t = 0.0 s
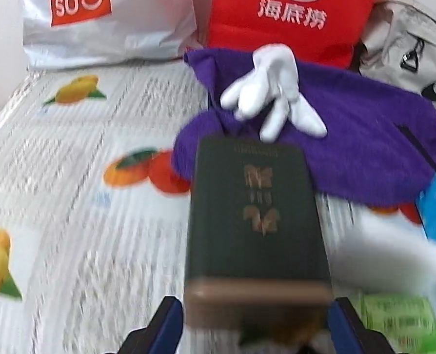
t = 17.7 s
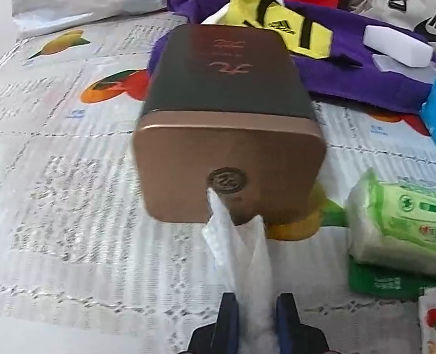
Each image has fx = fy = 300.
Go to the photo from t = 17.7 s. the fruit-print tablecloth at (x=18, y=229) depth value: 0.145 meters
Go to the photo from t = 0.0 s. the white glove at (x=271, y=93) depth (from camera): 0.288 meters
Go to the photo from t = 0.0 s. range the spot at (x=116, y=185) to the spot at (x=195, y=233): 0.121 meters
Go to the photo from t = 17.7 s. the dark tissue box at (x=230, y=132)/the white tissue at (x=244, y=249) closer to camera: The dark tissue box
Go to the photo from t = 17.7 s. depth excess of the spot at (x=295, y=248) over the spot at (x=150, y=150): 0.028 meters
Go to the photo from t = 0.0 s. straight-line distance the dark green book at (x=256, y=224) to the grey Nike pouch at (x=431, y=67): 0.459 meters
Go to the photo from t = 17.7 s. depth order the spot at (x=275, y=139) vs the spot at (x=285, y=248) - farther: The spot at (x=285, y=248)
